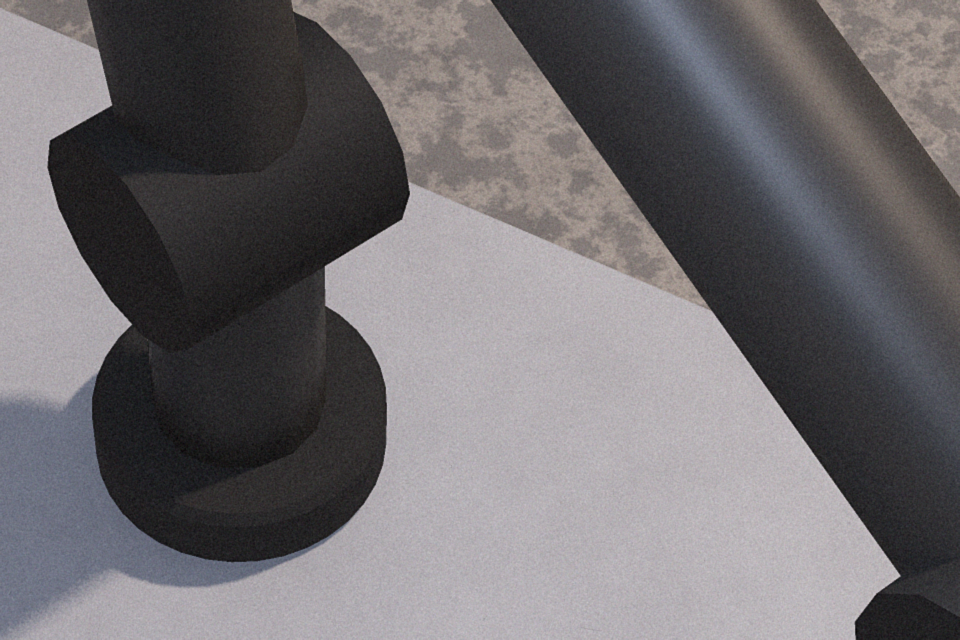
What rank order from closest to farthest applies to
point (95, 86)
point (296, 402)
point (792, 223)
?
point (792, 223)
point (296, 402)
point (95, 86)

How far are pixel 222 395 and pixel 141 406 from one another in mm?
70

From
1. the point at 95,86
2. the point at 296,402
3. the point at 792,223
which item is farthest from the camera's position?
the point at 95,86

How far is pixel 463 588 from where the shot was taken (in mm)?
1288

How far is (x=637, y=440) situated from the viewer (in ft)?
4.38

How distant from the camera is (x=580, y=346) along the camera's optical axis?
1.36 m

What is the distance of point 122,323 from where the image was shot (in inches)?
53.55

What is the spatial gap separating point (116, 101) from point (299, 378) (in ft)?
0.54

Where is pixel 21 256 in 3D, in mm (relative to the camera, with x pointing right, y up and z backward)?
(-202, 28, -1380)

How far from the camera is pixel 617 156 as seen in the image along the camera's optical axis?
0.84 m

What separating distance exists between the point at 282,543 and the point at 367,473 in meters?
0.05

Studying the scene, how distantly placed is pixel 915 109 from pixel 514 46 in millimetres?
318

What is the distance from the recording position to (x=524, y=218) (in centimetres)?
237.4

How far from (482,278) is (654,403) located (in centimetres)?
9.8

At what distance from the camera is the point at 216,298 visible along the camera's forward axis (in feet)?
3.75

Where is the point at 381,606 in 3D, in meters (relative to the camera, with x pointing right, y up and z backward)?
(-0.040, -0.117, -1.281)

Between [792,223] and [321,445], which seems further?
[321,445]

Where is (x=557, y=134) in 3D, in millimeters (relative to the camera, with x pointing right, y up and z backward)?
(60, 143, -2423)

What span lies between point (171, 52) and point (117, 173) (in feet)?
0.18

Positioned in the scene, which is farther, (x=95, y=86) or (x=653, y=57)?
(x=95, y=86)

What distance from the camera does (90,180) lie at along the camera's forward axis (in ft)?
3.77

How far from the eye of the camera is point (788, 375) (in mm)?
824
